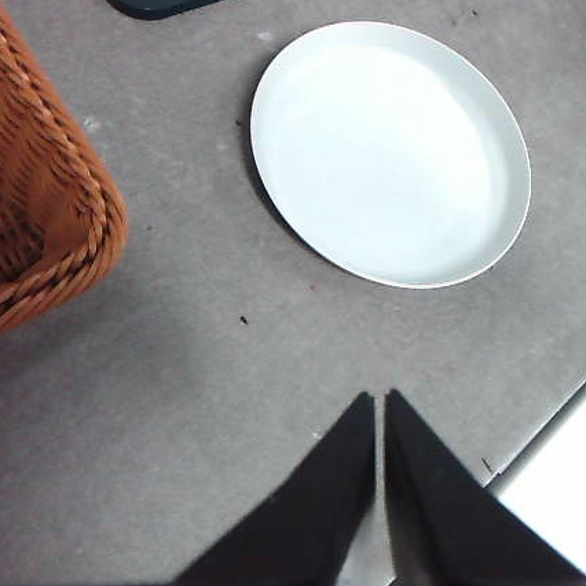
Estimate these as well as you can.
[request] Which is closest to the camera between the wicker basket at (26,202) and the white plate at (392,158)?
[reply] The wicker basket
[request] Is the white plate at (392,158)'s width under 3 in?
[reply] No
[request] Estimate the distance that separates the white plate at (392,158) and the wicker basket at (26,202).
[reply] 20.9 cm
